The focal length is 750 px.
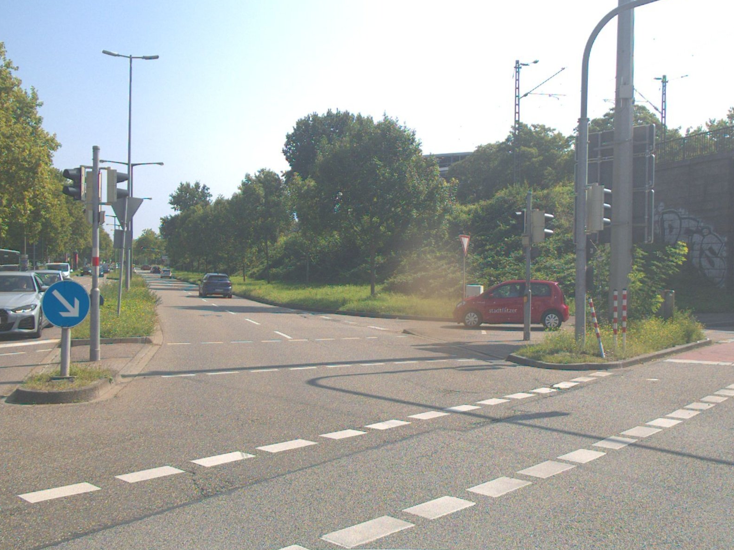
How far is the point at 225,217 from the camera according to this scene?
6528 centimetres

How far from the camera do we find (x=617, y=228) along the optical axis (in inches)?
682

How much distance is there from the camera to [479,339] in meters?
18.3

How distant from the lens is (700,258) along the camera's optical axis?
1322 inches

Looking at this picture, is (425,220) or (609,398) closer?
(609,398)

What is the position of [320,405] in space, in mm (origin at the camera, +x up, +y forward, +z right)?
(-1487, 8988, -557)

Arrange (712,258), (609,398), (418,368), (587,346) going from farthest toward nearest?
(712,258), (587,346), (418,368), (609,398)

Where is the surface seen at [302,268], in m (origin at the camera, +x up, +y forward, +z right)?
(0.49, 61.38, -5.29)

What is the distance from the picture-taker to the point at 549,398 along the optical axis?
9845 mm

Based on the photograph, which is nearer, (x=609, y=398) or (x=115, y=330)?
(x=609, y=398)

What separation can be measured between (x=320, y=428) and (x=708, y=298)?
90.1ft

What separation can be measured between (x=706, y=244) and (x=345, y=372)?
85.9 feet

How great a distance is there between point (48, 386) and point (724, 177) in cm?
3044

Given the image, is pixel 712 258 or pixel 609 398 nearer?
pixel 609 398

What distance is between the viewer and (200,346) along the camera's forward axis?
51.3 ft

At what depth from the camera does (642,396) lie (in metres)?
9.98

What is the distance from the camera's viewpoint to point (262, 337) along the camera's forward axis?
18125 millimetres

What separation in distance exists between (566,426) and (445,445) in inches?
64.2

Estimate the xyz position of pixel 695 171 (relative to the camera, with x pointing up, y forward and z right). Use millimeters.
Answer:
(4399, 33875, 14649)

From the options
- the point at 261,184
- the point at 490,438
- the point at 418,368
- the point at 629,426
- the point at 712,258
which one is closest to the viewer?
the point at 490,438

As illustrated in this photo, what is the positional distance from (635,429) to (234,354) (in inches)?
334

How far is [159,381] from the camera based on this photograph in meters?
10.7

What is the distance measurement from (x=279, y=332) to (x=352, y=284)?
983 inches
